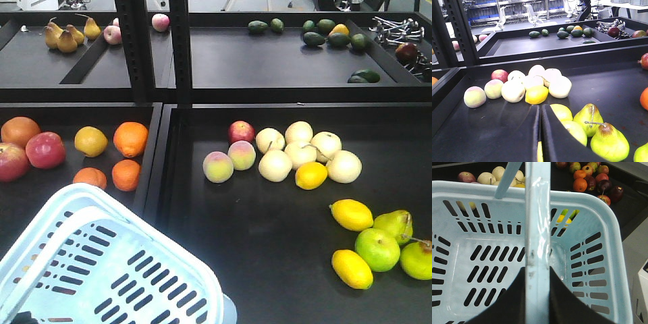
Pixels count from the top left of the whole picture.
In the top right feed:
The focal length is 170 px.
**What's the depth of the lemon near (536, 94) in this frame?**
The picture puts the lemon near (536, 94) at a depth of 57.1 cm.

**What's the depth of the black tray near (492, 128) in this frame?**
The picture puts the black tray near (492, 128) at a depth of 51.6 cm.

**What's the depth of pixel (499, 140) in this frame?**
The picture puts pixel (499, 140) at a depth of 46.7 cm.

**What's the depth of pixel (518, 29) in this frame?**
The picture puts pixel (518, 29) at a depth of 157.4 cm.

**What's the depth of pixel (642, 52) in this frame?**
The picture puts pixel (642, 52) at a depth of 80.1 cm.

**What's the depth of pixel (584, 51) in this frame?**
The picture puts pixel (584, 51) at a depth of 91.4 cm.

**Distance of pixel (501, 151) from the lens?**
The distance from the camera to pixel (501, 151) is 6.4 cm.

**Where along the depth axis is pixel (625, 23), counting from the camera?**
From the lens, pixel (625, 23) is about 143.5 cm away.

